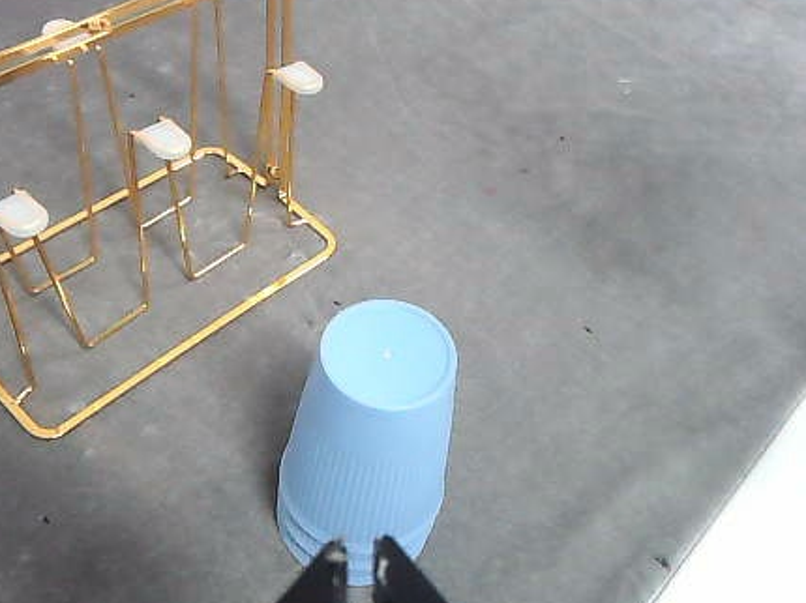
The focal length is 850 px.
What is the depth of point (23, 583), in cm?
42.4
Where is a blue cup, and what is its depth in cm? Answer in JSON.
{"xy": [366, 454], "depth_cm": 36.4}
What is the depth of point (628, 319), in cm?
57.1
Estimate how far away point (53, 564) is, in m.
0.431
